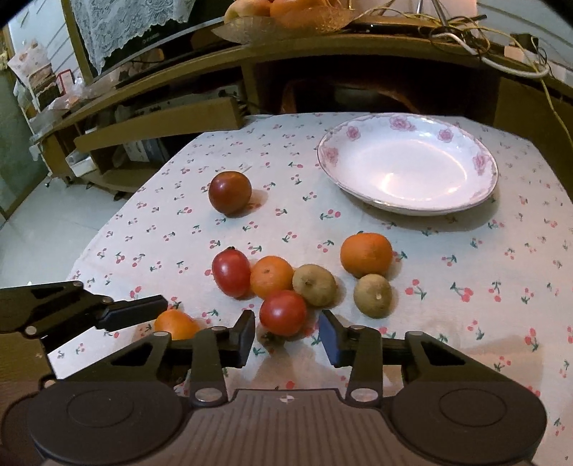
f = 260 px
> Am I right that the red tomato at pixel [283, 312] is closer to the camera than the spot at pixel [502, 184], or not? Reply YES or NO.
YES
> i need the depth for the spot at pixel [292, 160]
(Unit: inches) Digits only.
12.0
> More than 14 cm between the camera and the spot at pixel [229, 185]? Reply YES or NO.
YES
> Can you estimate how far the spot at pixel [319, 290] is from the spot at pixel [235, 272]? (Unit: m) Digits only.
0.059
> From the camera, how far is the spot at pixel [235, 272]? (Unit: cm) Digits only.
18.2
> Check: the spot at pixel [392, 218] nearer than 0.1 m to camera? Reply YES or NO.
NO
